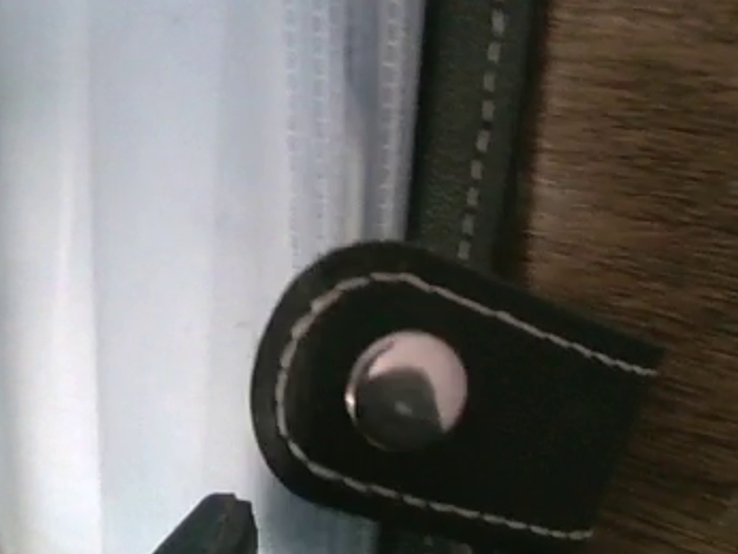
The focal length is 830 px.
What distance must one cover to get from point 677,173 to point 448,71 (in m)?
0.03

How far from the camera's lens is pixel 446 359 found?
0.07 m

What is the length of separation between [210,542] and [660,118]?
0.06 meters

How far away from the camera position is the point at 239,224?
9.1 cm

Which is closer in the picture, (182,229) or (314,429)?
(314,429)

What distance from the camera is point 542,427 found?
7.0 centimetres

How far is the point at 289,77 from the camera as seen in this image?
0.278 feet

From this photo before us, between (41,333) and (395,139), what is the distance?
0.189ft

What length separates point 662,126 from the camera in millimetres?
81

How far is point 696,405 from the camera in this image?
86mm

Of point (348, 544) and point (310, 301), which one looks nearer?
point (310, 301)

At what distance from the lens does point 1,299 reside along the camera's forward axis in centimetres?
11.5

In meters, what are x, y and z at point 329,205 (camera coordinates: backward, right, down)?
(-0.087, -0.004, -0.007)

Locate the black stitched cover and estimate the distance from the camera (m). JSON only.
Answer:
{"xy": [483, 56], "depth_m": 0.084}

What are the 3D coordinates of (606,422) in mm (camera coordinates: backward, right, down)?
(-70, 20, 12)

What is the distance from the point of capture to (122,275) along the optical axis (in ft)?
0.33
